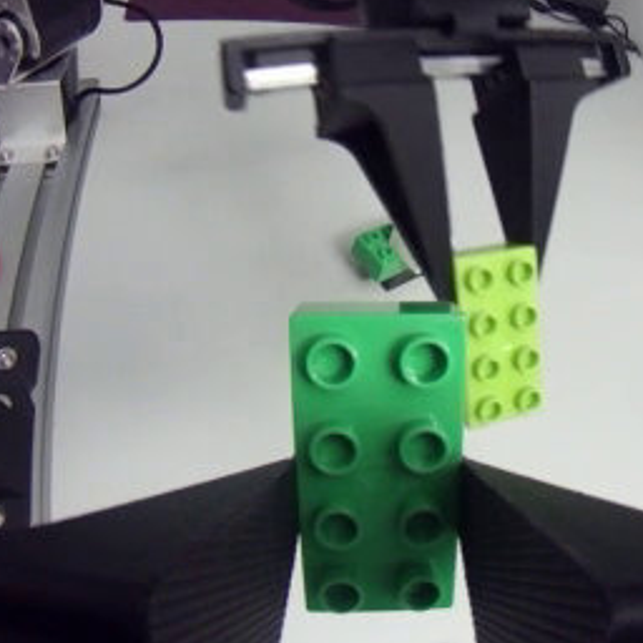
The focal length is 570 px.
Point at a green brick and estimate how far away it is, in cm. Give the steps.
Location: (383, 458)
Edges: (295, 457), (460, 457)
Size in the image = 460 - 295 = 165 px
Actual size ≈ 3.0 cm
Distance from the camera = focal length × actual size / size in the image = 570 × 3.0 / 165 = 10.4 cm
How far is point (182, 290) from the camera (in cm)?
37.5
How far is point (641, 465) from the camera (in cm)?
39.0
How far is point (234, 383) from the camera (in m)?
0.347
